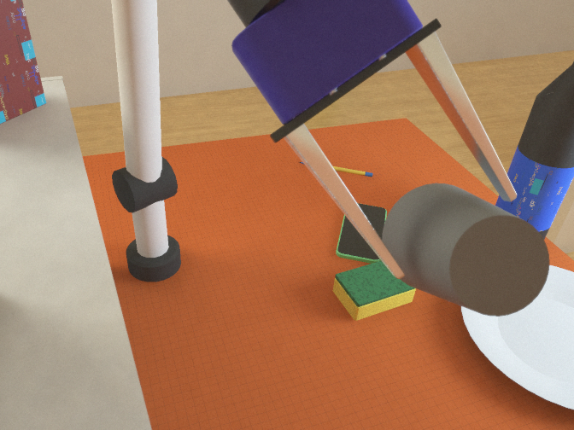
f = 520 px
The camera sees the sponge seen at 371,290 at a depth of 683 mm.
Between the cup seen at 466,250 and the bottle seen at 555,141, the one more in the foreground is the cup.
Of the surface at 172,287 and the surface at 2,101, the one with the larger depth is the surface at 172,287.
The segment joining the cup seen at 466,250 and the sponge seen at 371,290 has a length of 414 mm.
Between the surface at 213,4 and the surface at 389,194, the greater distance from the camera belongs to the surface at 213,4.
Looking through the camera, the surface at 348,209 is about 310 mm away.
